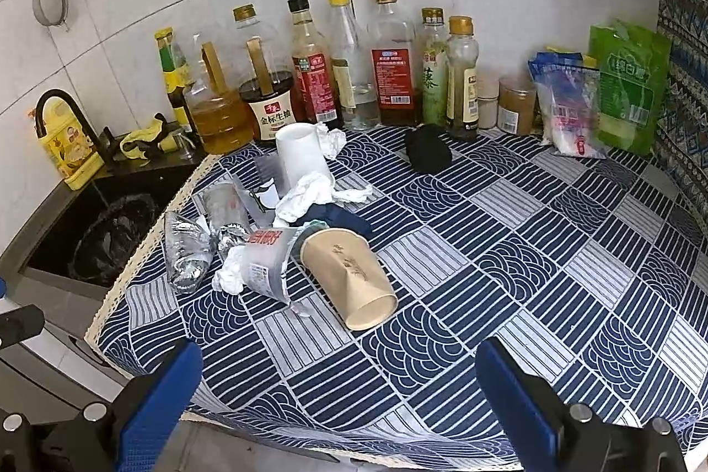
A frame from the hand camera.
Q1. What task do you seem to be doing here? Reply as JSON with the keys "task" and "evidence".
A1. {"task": "probably clearing rubbish off the counter", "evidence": "used cups, crumpled tissues and wrappers are piled on the cloth, near a black plastic bag in the sink"}

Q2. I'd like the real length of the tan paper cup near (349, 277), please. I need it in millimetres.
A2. 102 mm

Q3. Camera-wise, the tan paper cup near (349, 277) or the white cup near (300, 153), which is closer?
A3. the tan paper cup

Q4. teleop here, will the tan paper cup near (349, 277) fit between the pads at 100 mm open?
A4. yep

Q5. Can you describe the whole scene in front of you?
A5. I'm looking at a kitchen counter covered with a navy and white patterned cloth, with a heap of used cups, crumpled tissues and silvery wrappers on it. A row of sauce and oil bottles, jars and plastic packets stands along the tiled wall at the back. To the left is a dark sink with a black tap and a black plastic bag inside it.

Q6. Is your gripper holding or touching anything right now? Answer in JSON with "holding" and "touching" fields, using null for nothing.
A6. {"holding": null, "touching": null}

